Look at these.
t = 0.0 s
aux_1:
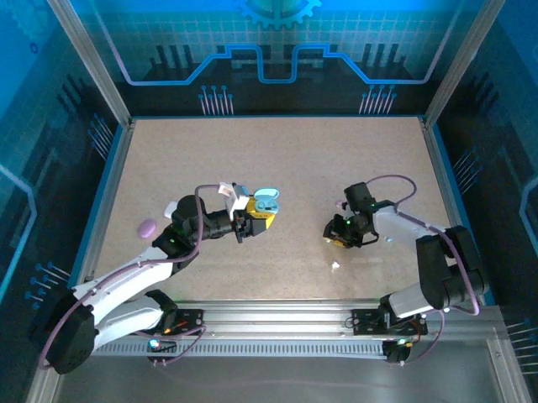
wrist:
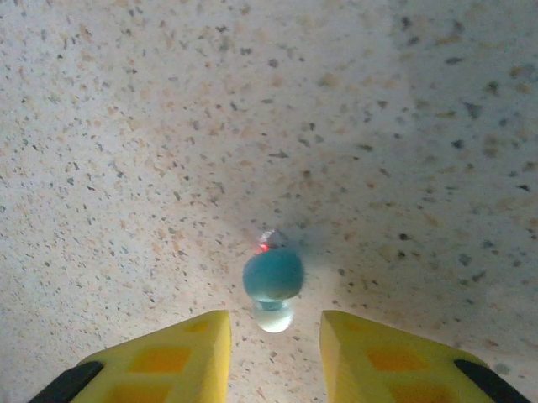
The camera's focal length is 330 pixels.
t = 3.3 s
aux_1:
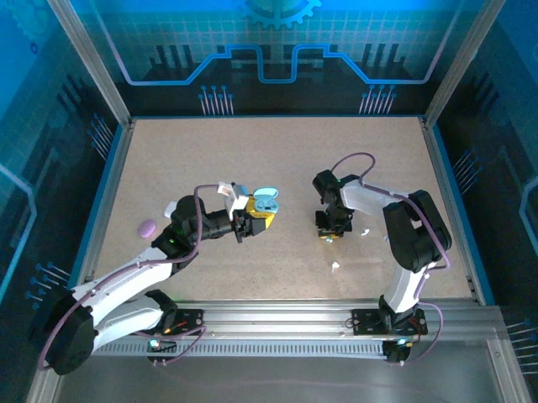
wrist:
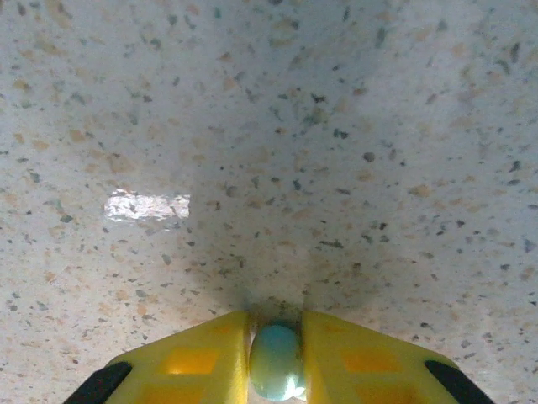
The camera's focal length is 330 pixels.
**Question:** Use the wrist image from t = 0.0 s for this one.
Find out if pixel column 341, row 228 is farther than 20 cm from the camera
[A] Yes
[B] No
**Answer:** B

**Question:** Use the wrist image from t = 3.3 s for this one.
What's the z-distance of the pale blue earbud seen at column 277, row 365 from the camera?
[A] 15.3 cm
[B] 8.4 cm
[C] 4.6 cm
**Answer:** B

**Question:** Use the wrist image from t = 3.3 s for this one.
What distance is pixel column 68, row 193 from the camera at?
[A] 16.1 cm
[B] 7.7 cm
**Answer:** B

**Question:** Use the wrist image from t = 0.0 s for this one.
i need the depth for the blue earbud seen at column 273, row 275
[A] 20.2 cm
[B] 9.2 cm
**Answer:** B

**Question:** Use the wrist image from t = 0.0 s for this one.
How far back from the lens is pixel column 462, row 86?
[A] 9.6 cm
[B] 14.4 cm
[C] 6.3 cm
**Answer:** C

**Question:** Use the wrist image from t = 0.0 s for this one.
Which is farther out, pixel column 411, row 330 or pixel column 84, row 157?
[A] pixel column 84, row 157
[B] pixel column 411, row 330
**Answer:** A

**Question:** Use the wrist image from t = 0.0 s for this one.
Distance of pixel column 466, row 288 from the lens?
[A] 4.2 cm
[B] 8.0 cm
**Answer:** B

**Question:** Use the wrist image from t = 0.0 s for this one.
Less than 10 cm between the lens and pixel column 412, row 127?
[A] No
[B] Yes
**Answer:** B

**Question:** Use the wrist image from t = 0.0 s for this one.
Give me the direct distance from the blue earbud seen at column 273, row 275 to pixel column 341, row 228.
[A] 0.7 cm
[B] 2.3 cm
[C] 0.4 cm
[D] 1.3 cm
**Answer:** B

